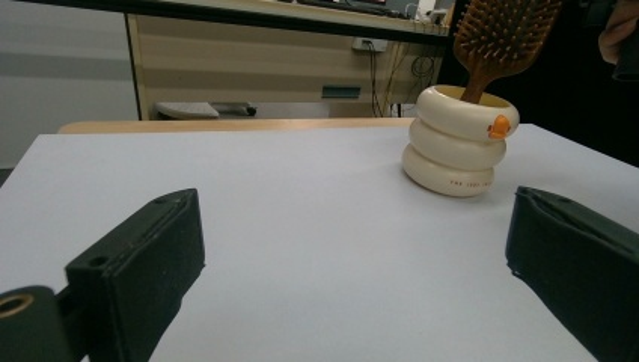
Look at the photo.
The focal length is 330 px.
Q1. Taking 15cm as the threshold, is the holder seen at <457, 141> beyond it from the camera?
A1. Yes

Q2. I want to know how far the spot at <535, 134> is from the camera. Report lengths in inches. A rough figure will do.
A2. 24

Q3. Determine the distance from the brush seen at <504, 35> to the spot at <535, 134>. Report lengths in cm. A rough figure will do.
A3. 36

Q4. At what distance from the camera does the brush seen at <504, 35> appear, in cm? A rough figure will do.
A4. 32

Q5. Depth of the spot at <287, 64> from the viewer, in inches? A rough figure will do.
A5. 57

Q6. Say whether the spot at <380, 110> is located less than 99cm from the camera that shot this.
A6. No

